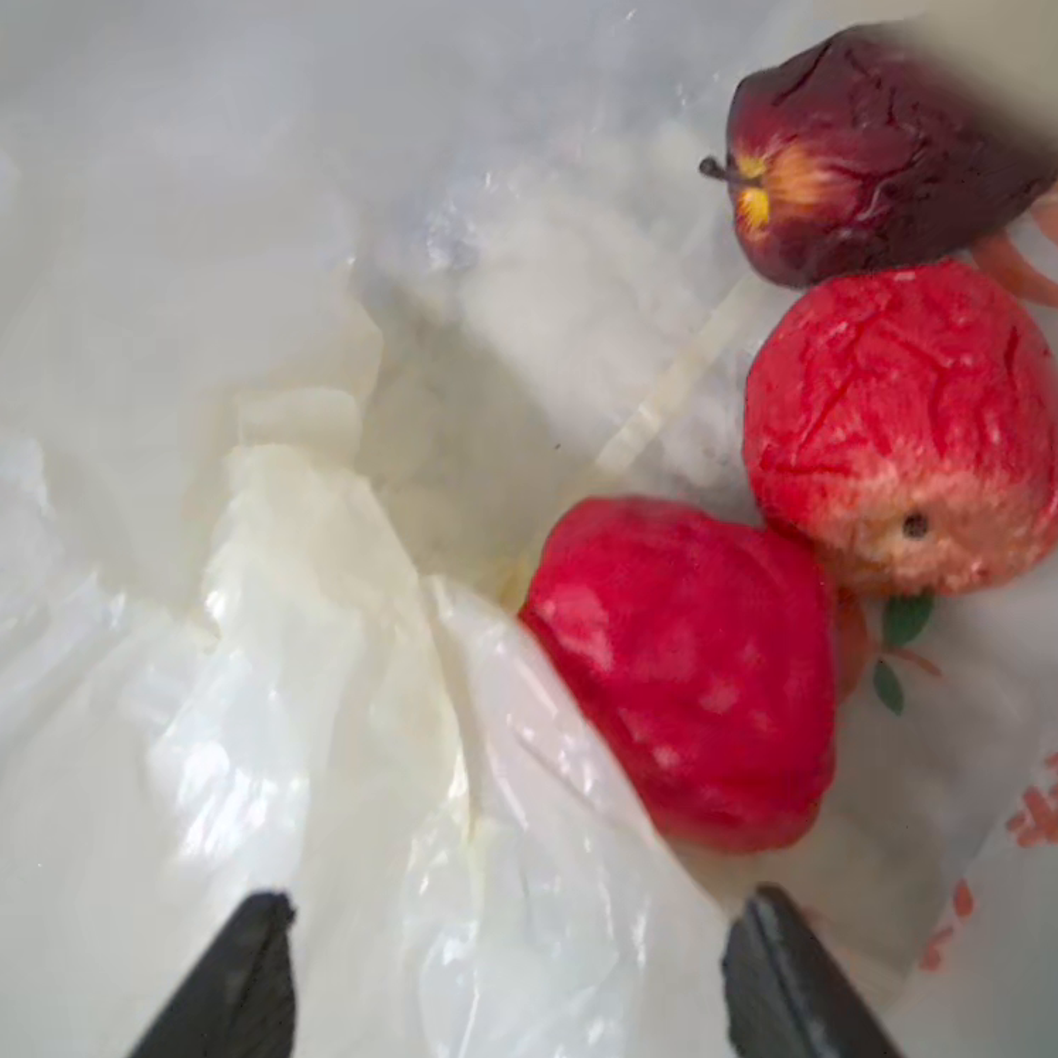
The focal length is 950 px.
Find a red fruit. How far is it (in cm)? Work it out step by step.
Location: (677, 612)
Opposite edges: (532, 628), (834, 717)
Size in the image = √((834 − 532)² + (717 − 628)²) = 315 px
Actual size ≈ 6.0 cm
Depth = focal length × actual size / size in the image = 950 × 6.0 / 315 = 18.1 cm
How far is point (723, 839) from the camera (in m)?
0.186
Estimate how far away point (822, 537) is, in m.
0.205
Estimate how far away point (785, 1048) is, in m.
0.077
